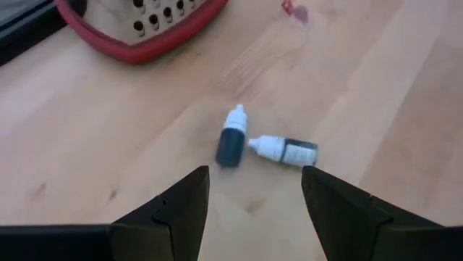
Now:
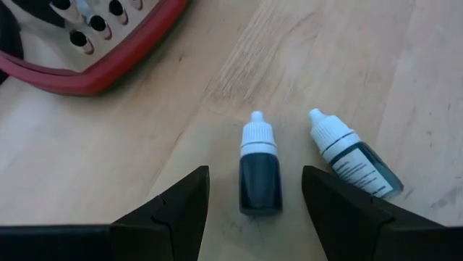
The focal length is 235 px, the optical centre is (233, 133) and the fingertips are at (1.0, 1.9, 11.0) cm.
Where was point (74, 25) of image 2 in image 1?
[139, 17]
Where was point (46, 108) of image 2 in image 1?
[86, 63]
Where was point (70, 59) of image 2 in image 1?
[126, 35]
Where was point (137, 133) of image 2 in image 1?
[152, 99]
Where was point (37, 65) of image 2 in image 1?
[95, 29]
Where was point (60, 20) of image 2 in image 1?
[132, 12]
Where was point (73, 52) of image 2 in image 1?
[131, 31]
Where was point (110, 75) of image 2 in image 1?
[147, 53]
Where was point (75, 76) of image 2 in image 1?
[124, 47]
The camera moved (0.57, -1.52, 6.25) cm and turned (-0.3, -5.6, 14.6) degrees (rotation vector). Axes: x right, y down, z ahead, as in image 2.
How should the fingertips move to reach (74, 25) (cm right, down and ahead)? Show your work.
Same point in image 1: (139, 17)
Lens distortion: small
Without the rotation = (139, 17) rotated by (0.3, 5.6, -14.6) degrees = (139, 44)
Parallax in x = 139 − 74 = 65 px
Pixels from centre = 139 − 233 = -94 px
Depth = (focal length × move right − pixels from centre × move ahead) / parallax = (235 × 0.57 − (-94) × 6.25) / 65 = (133.95 − (-587.5)) / 65 = 721.45 / 65 = 11.1 cm
Right of the camera = (x − centre x) × depth / focal length = (74 − 233) × 11.1 / 235 = -7.5 cm
Down from the camera = (y − centre y) × depth / focal length = (25 − 133) × 11.1 / 235 = -5.1 cm
Offset = (right, down, depth) − fingertips = (-7.5, -5.1, 11.1) − (1.0, 1.9, 11.0) = (-8.5, -7.0, 0.1) cm
Would the fingertips close on that exact spot? no
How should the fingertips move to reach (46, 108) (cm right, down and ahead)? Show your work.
Same point in image 1: (86, 63)
Lens distortion: small
Without the rotation = (86, 63) rotated by (0.3, 5.6, -14.6) degrees = (104, 100)
Parallax in x = 104 − 46 = 58 px
Pixels from centre = 104 − 233 = -129 px
Depth = (focal length × move right − pixels from centre × move ahead) / parallax = (235 × 0.57 − (-129) × 6.25) / 58 = (133.95 − (-806.25)) / 58 = 940.2 / 58 = 16.2 cm
Right of the camera ≈ -13.1 cm
Down from the camera ≈ -1.7 cm
Offset = (right, down, depth) − fingertips = (-13.1, -1.7, 16.2) − (1.0, 1.9, 11.0) = (-14.1, -3.6, 5.2) cm
Would the fingertips close on that exact spot? no
